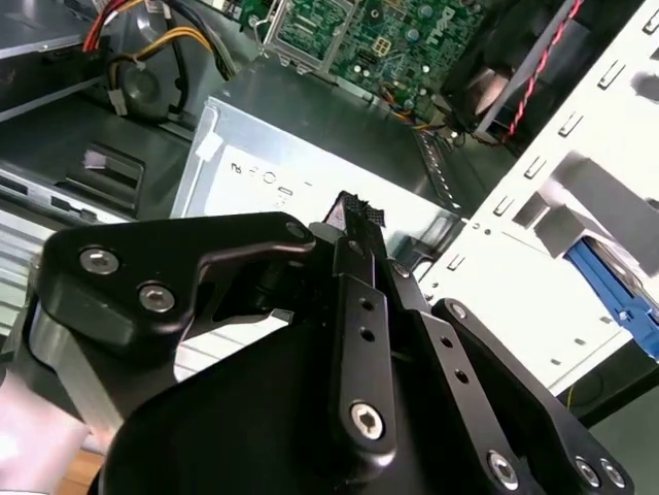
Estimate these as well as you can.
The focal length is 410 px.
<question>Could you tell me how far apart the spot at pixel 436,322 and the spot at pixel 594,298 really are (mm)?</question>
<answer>431 mm.</answer>
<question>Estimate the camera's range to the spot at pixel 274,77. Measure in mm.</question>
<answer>255 mm.</answer>
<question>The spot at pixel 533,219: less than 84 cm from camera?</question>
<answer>Yes.</answer>
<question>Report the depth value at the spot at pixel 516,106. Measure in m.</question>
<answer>0.177 m.</answer>
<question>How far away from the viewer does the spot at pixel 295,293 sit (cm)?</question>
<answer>11.2 cm.</answer>
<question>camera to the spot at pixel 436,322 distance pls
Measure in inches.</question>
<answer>4.0 in.</answer>
